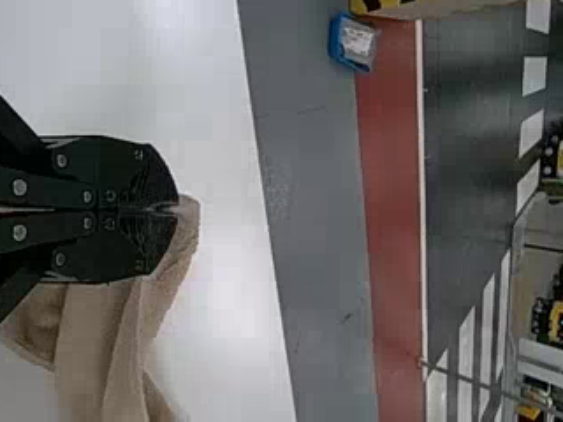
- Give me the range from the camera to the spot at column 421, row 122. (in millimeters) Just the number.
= 2842
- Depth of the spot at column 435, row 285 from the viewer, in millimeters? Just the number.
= 3426
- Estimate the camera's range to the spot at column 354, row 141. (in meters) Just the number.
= 2.185
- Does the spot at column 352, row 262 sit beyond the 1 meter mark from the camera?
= yep
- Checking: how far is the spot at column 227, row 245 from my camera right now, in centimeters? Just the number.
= 52.5
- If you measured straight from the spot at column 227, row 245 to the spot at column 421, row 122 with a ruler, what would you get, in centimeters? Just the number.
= 268.3
